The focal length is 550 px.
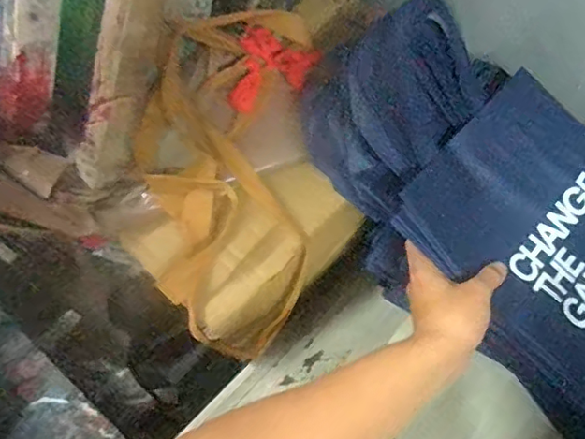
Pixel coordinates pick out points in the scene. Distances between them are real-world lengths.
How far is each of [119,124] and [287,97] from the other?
18.7 centimetres

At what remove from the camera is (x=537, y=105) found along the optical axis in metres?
0.57

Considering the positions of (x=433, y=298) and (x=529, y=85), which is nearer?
(x=433, y=298)

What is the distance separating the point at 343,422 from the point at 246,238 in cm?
24.1

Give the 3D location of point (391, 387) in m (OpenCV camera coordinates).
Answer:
(0.075, 0.125, 0.408)

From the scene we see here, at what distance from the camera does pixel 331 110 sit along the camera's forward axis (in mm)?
538

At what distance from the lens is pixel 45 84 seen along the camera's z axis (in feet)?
1.86

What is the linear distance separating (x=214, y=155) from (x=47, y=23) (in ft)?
0.63

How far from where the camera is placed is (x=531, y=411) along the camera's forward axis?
0.60m

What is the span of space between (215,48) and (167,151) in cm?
13.0

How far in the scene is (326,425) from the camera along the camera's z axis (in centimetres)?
38.8

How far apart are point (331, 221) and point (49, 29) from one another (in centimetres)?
32.4

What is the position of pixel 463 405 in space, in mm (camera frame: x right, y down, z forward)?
(194, 210, 606)

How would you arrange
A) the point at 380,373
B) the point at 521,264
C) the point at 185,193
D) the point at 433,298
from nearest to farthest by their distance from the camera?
the point at 380,373 → the point at 433,298 → the point at 521,264 → the point at 185,193

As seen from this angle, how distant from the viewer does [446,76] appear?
0.54 meters

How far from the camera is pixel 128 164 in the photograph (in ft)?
1.98

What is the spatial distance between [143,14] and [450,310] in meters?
0.36

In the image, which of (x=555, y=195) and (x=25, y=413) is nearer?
(x=555, y=195)

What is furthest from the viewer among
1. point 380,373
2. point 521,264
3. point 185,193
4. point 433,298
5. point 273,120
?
point 273,120

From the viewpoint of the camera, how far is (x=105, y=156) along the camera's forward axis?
0.58 m

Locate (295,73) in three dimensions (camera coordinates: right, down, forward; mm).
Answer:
(4, -168, 633)

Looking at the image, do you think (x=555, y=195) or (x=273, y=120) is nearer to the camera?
(x=555, y=195)

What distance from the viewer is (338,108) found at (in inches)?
20.90
